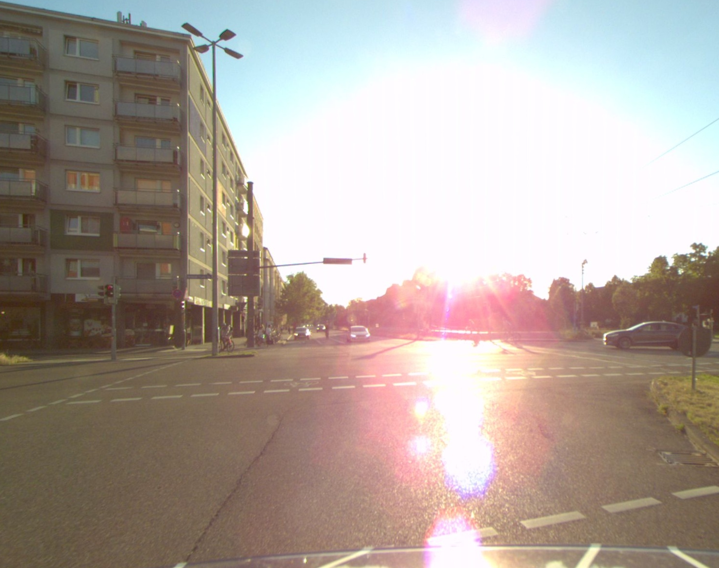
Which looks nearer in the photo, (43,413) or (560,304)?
(43,413)

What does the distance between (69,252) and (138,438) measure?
96.0 feet

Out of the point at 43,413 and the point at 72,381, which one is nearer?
the point at 43,413

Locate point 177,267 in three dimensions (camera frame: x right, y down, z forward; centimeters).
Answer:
(-1165, -93, 3323)

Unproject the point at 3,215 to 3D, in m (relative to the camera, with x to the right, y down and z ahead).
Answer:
(-21.19, -3.93, 32.93)

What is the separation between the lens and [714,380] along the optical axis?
9.67 metres

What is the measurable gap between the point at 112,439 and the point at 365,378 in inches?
251

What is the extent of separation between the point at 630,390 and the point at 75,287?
108ft

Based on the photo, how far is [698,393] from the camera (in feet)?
24.6

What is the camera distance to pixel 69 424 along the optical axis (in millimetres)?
8349

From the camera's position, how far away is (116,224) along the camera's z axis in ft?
107

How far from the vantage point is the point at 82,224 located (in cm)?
3287

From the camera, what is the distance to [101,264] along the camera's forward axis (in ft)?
106

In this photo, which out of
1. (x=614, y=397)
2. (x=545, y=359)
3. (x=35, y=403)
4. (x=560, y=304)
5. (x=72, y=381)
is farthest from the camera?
(x=560, y=304)

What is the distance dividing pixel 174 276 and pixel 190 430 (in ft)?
90.2

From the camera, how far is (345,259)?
110 feet

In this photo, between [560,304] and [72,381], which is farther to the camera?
[560,304]

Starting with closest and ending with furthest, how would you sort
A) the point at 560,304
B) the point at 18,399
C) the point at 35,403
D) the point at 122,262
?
the point at 35,403 < the point at 18,399 < the point at 122,262 < the point at 560,304

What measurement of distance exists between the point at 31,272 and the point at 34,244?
2.21 m

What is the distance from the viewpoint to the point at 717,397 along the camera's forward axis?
707 cm

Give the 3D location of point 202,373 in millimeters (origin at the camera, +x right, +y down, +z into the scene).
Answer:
(-4721, 2912, 15070)

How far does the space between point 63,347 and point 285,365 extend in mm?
23156

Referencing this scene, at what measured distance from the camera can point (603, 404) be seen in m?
7.17
